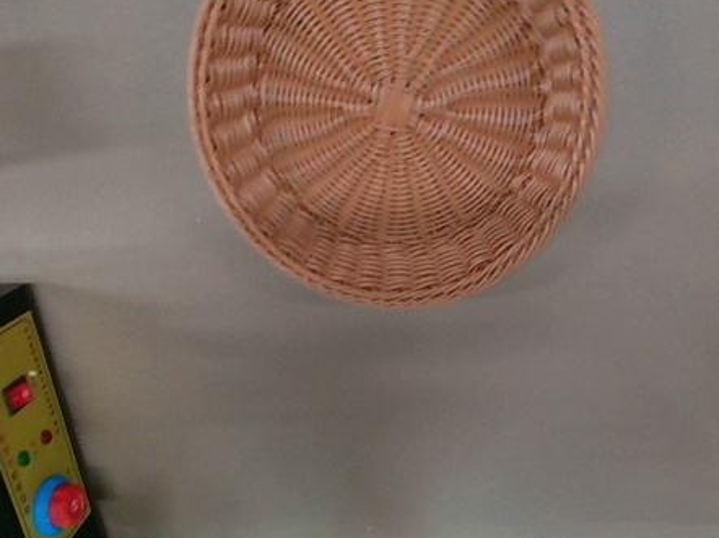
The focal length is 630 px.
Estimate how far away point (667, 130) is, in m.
0.486
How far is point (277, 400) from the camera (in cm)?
61.5
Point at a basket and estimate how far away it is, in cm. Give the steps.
Location: (399, 104)
Edge pixels: (192, 128), (601, 128)
Apparent size = 601 - 192 = 409 px
Actual size ≈ 29.0 cm
Depth = focal length · actual size / apparent size = 630 · 29.0 / 409 = 44.7 cm
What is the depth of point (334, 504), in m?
0.665
